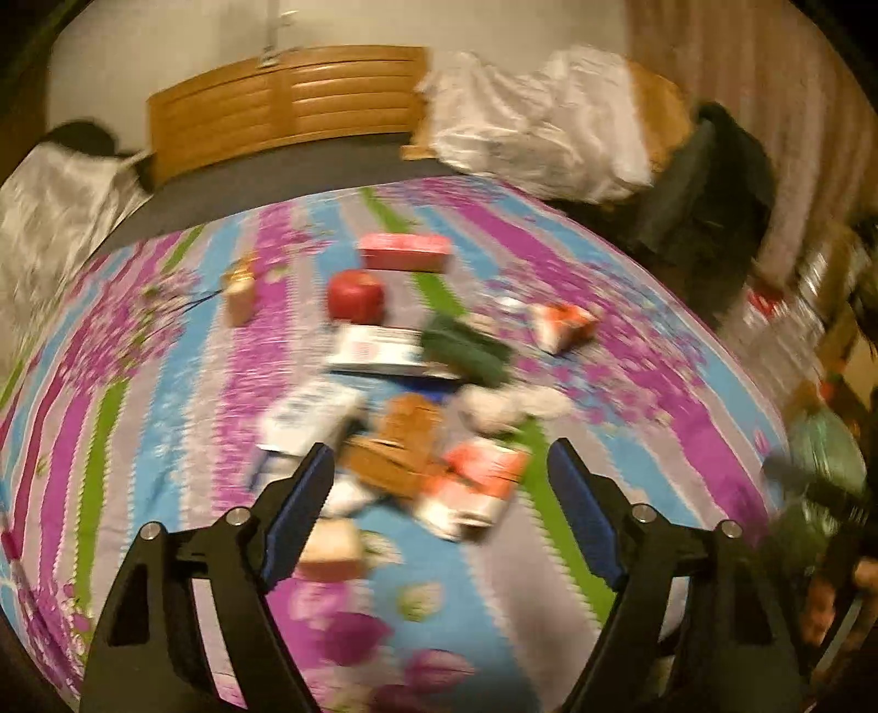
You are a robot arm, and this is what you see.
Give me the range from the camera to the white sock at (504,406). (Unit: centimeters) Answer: 27.7 centimeters
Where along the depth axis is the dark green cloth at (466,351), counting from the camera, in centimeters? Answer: 28.9 centimeters
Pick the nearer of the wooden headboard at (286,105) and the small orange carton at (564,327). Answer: the small orange carton
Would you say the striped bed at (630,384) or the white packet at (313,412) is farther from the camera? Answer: the striped bed
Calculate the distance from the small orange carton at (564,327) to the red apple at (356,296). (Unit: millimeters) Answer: 232 millimeters
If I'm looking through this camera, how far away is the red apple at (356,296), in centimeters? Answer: 35.7 centimeters
